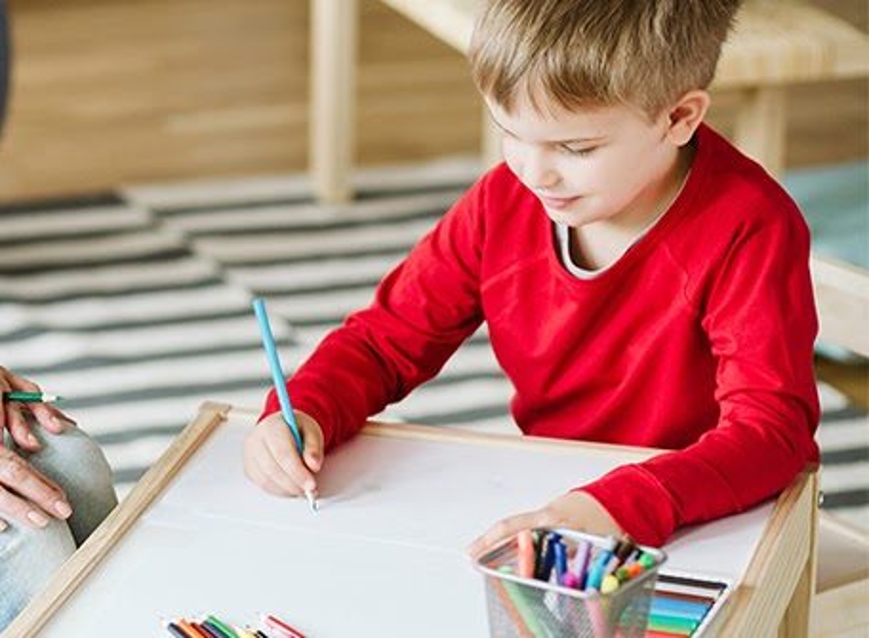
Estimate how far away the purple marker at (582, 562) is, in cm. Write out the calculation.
Edges: (585, 541), (576, 588)
Real size across the view ≈ 3.4 cm
Apparent size = sqrt((585 - 576)^2 + (588 - 541)^2) = 48 px
Focal length ≈ 2790 px
Depth = focal length * real size / apparent size = 2790 * 3.4 / 48 = 197.6 cm
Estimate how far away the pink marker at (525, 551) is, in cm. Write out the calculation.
Edges: (525, 530), (526, 578)
Real size across the view ≈ 3.4 cm
Apparent size = sqrt((526 - 525)^2 + (578 - 530)^2) = 48 px
Depth = focal length * real size / apparent size = 2790 * 3.4 / 48 = 197.6 cm
